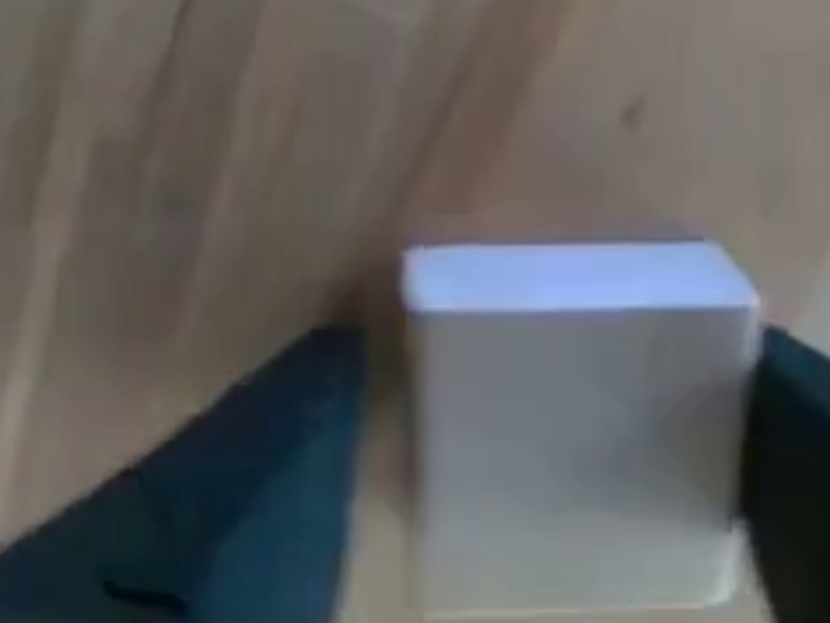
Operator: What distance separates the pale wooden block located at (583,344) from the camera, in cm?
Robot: 9.4 cm
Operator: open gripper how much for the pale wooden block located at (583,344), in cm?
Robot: 2.7 cm
